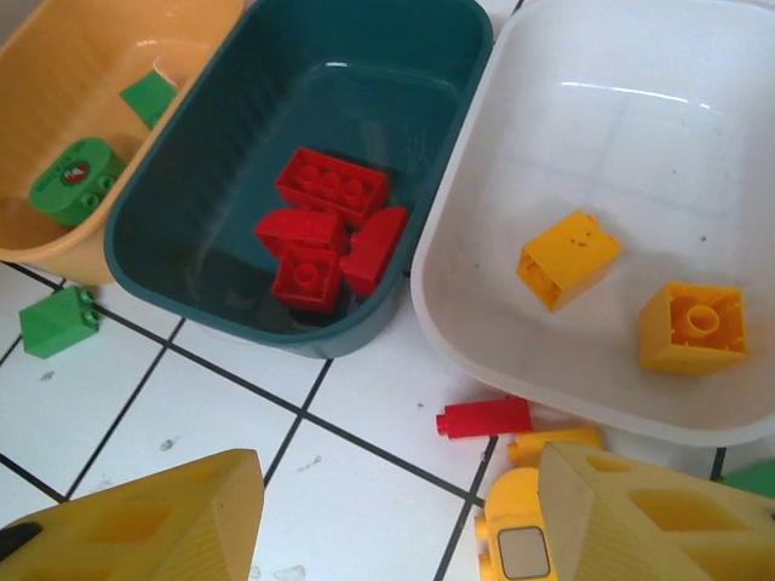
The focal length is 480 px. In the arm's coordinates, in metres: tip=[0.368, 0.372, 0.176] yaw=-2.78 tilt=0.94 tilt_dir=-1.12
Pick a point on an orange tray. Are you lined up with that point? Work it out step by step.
Orange tray: at (36, 73)
Where the gripper would land if it went straight down: (440, 512)
Offset right in the image ~ -0.275 m
Offset up in the image ~ 0.300 m
Image right, in the arm's axes = (cos(yaw), sin(yaw)) = (cos(-2.78), sin(-2.78)) = (-0.935, -0.354)
Image up, in the arm's axes = (-sin(yaw), cos(yaw)) = (0.354, -0.935)
Move = offset right * image right + offset up * image up = -0.275 * (-0.935, -0.354) + 0.300 * (0.354, -0.935) = (0.363, -0.183) m
New position = tip + move = (0.368, 0.372) + (0.363, -0.183) = (0.731, 0.189) m
Distance to move = sqrt(0.363**2 + (-0.183)**2) = 0.407 m
Lined up (within 0.02 m)? 0.407 >= 0.02, so no
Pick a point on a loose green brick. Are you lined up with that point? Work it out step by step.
Loose green brick: at (58, 321)
Where the gripper would land if it went straight down: (440, 512)
Offset right in the image ~ -0.227 m
Offset up in the image ~ 0.112 m
Image right, in the arm's axes = (cos(yaw), sin(yaw)) = (cos(-2.78), sin(-2.78)) = (-0.935, -0.354)
Image up, in the arm's axes = (-sin(yaw), cos(yaw)) = (0.354, -0.935)
Move = offset right * image right + offset up * image up = -0.227 * (-0.935, -0.354) + 0.112 * (0.354, -0.935) = (0.252, -0.024) m
New position = tip + move = (0.368, 0.372) + (0.252, -0.024) = (0.620, 0.348) m
Distance to move = sqrt(0.252**2 + (-0.024)**2) = 0.253 m
Lined up (within 0.02 m)? 0.253 >= 0.02, so no
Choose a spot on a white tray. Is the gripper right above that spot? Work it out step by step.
White tray: at (630, 121)
Where the gripper would land if it went straight down: (440, 512)
Offset right in the image ~ 0.139 m
Offset up in the image ~ 0.226 m
Image right, in the arm's axes = (cos(yaw), sin(yaw)) = (cos(-2.78), sin(-2.78)) = (-0.935, -0.354)
Image up, in the arm's axes = (-sin(yaw), cos(yaw)) = (0.354, -0.935)
Move = offset right * image right + offset up * image up = 0.139 * (-0.935, -0.354) + 0.226 * (0.354, -0.935) = (-0.050, -0.261) m
New position = tip + move = (0.368, 0.372) + (-0.050, -0.261) = (0.318, 0.111) m
Distance to move = sqrt((-0.050)**2 + (-0.261)**2) = 0.266 m
Lined up (within 0.02 m)? 0.266 >= 0.02, so no
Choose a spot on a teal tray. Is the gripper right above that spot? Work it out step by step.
Teal tray: at (400, 73)
Where the gripper would land if it went straight down: (440, 512)
Offset right in the image ~ -0.009 m
Offset up in the image ~ 0.291 m
Image right, in the arm's axes = (cos(yaw), sin(yaw)) = (cos(-2.78), sin(-2.78)) = (-0.935, -0.354)
Image up, in the arm's axes = (-sin(yaw), cos(yaw)) = (0.354, -0.935)
Move = offset right * image right + offset up * image up = -0.009 * (-0.935, -0.354) + 0.291 * (0.354, -0.935) = (0.111, -0.269) m
New position = tip + move = (0.368, 0.372) + (0.111, -0.269) = (0.479, 0.103) m
Distance to move = sqrt(0.111**2 + (-0.269)**2) = 0.291 m
Lined up (within 0.02 m)? 0.291 >= 0.02, so no
